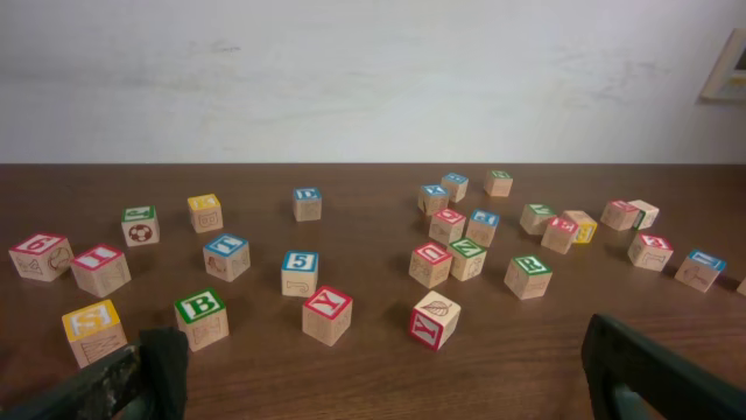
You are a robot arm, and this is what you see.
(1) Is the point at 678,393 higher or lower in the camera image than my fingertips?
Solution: lower
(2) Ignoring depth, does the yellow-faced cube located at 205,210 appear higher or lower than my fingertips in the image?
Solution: higher
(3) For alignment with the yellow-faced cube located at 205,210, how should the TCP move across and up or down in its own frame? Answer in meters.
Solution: 0.186 m to the left / 0.112 m down
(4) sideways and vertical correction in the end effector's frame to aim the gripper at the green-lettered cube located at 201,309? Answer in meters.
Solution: 0.132 m to the left / 0.123 m down
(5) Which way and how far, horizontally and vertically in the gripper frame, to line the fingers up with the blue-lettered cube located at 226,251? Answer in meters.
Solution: 0.137 m to the left / 0.117 m down
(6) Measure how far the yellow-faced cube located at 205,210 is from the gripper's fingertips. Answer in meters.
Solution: 0.375 m
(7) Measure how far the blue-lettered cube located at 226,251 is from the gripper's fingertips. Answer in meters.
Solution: 0.292 m
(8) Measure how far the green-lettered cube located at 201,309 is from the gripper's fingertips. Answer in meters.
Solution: 0.238 m
